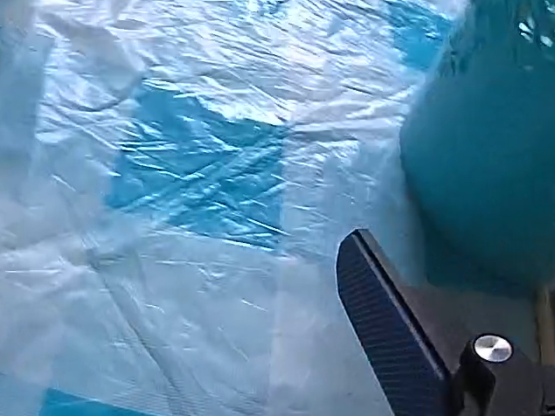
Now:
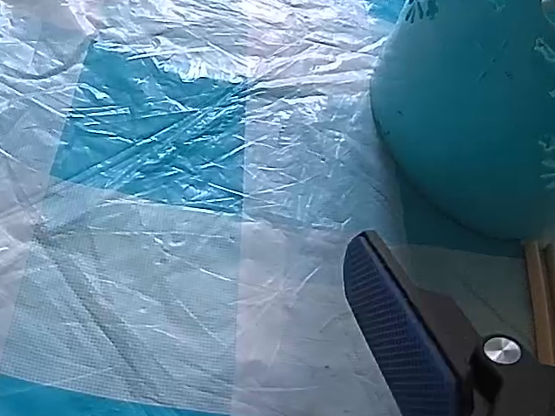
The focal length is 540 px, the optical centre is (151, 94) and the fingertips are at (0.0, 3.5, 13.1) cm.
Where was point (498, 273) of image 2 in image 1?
[509, 312]
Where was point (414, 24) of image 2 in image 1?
[447, 78]
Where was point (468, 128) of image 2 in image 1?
[490, 177]
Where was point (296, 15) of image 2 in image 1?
[333, 61]
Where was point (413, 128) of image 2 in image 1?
[438, 176]
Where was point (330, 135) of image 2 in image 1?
[361, 179]
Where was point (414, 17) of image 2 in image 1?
[447, 72]
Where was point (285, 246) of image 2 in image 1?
[317, 281]
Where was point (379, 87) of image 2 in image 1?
[409, 135]
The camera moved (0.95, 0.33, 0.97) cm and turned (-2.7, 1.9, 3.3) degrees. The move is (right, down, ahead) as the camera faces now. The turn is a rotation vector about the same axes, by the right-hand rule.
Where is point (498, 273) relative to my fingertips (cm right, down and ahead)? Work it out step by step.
Same point in image 1: (509, 312)
Lens distortion: too large to triangulate
Depth by eye ≈ 14.1 cm
Right of the camera ≈ 11.2 cm
Down from the camera ≈ 5.8 cm
From the fingertips = (right, down, depth) - fingertips = (11.2, 5.8, 14.1) - (0.0, 3.5, 13.1) = (11.2, 2.3, 1.0) cm
Would the fingertips close on that exact spot? no
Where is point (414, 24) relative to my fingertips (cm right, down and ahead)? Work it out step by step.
Same point in image 1: (447, 78)
Lens distortion: too large to triangulate
Depth by eye ≈ 15.6 cm
Right of the camera ≈ 8.4 cm
Down from the camera ≈ -2.3 cm
From the fingertips = (right, down, depth) - fingertips = (8.4, -2.3, 15.6) - (0.0, 3.5, 13.1) = (8.4, -5.8, 2.5) cm
Would the fingertips close on that exact spot? no
